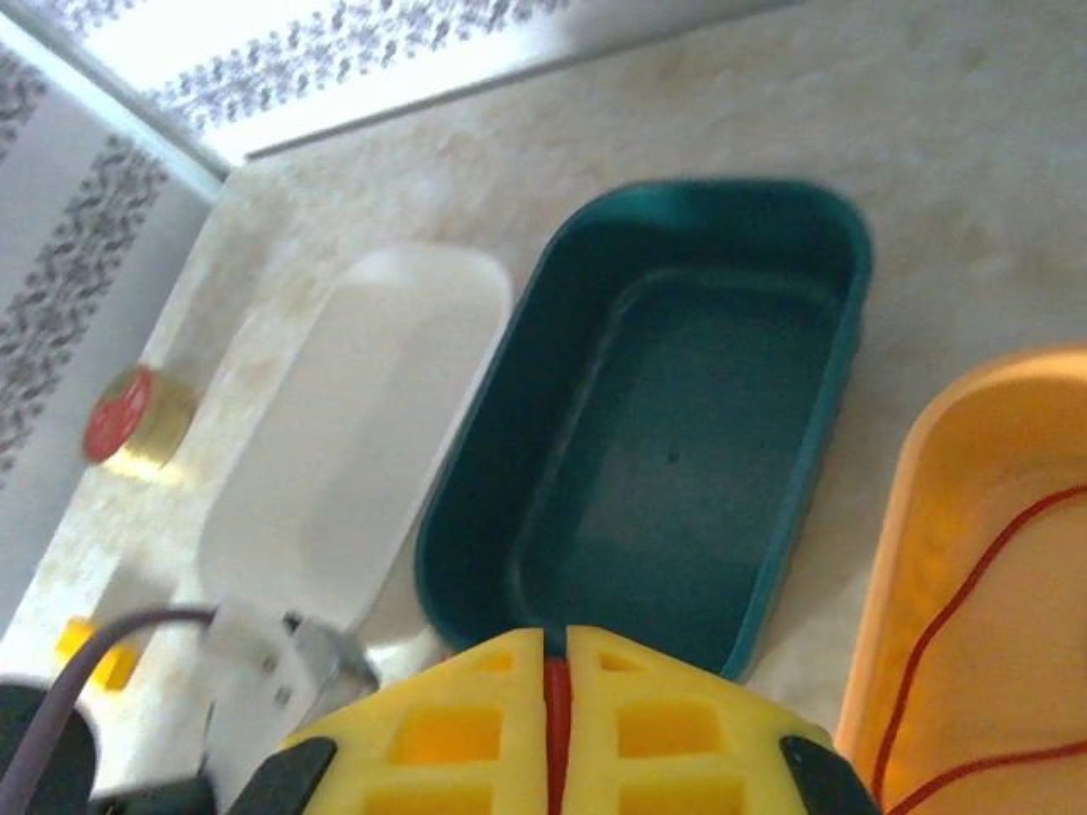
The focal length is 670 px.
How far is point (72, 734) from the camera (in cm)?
19.7
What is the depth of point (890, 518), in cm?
22.1
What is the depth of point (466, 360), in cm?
43.9
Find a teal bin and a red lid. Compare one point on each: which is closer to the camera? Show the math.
Teal bin: at (624, 488), depth ≈ 34.7 cm
Red lid: at (119, 415), depth ≈ 58.0 cm
Depths: 34.7 < 58.0
Closer: teal bin
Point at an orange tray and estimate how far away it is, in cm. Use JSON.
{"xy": [997, 442], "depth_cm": 24.8}
